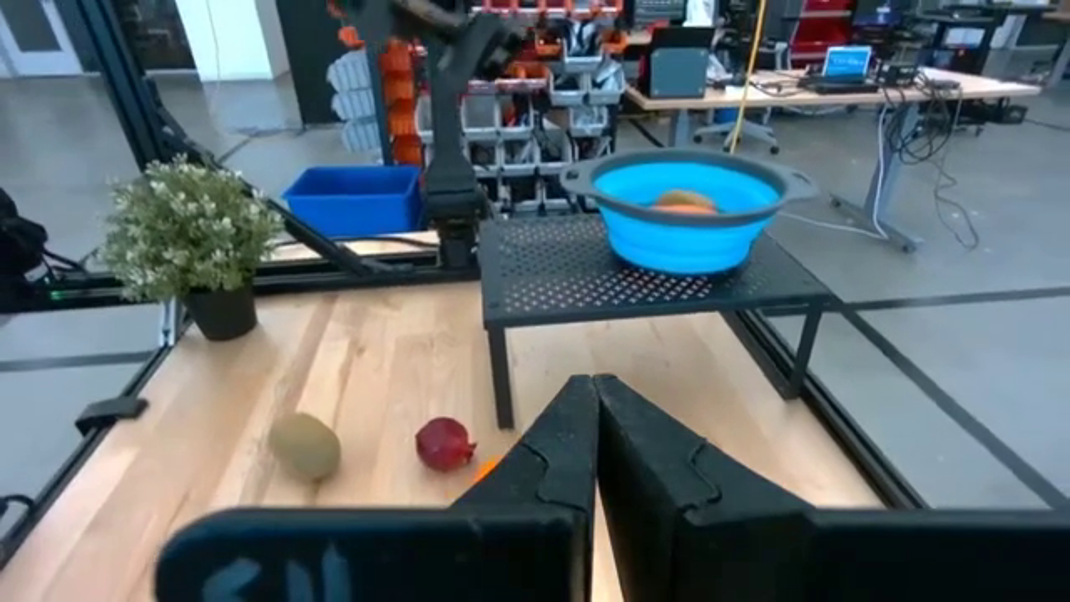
Going from the brown-green oval fruit near [303, 440] to the blue bowl near [674, 243], what are the camera-frame left/right, up/down and forward/back distances?
Answer:
33 cm to the right, 18 cm up, 1 cm forward
The brown-green oval fruit near [303, 440] wider than 3 cm?
Answer:
yep
